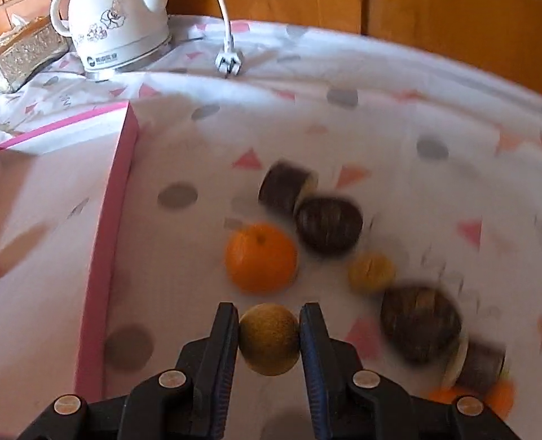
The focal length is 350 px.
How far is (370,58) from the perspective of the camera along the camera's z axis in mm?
364

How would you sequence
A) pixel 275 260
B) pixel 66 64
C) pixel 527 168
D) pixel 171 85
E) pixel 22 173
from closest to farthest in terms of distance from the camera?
1. pixel 275 260
2. pixel 527 168
3. pixel 22 173
4. pixel 171 85
5. pixel 66 64

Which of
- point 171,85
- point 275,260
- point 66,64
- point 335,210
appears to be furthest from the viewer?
point 66,64

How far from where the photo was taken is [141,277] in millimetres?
207

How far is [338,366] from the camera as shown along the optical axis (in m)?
0.085

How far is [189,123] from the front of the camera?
0.315m

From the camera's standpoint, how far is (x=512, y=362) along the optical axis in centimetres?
15.7

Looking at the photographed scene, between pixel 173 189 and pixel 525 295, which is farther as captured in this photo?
pixel 173 189

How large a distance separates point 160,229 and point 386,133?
0.669ft

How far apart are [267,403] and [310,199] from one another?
0.125 m

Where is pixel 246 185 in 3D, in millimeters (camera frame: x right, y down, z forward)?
(-18, -25, 257)

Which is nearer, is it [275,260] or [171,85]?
[275,260]

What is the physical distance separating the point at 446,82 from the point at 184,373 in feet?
1.237

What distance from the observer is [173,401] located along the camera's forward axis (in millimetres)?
70

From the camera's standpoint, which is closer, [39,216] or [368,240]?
[368,240]

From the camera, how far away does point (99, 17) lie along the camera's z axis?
360 mm

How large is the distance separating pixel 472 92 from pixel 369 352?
301 millimetres

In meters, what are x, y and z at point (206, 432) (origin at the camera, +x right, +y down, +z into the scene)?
(-0.014, 0.046, 0.063)

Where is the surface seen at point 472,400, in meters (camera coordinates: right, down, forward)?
(0.048, 0.043, 0.064)

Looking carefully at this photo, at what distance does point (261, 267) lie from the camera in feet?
0.597

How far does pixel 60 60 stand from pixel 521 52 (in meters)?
0.749

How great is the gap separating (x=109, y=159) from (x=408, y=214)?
256 millimetres

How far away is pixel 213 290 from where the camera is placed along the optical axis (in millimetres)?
202
